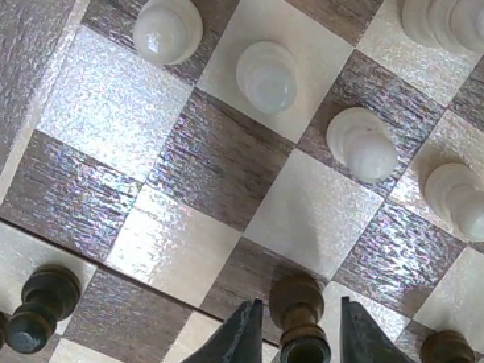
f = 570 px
What's the camera's distance to the dark pawn seen at (52, 291)? (in cm) Answer: 15.6
Please work out how wide the dark pawn seen at (52, 291) is. (in cm) Answer: 1.1
